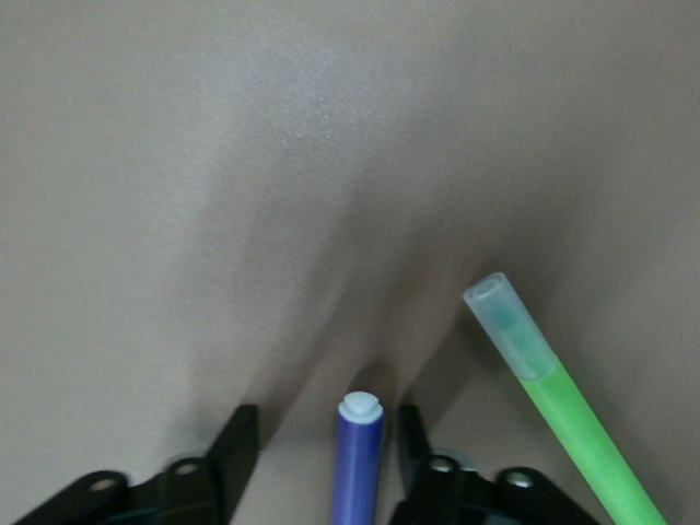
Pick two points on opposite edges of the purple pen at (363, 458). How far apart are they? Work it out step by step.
True size ≈ 1.5 cm
Opposite edges: (335, 457), (380, 459)
Apparent size = √((380 − 335)² + (459 − 457)²) = 45 px
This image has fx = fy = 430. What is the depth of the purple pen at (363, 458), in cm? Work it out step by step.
Distance from the camera = focal length × true size / apparent size = 430 × 1.5 / 45 = 14.3 cm
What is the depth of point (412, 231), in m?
0.140
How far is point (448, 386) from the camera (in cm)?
14.9
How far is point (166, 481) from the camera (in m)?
0.109
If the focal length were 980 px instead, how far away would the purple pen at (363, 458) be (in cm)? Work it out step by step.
Distance from the camera = focal length × true size / apparent size = 980 × 1.5 / 45 = 32.7 cm
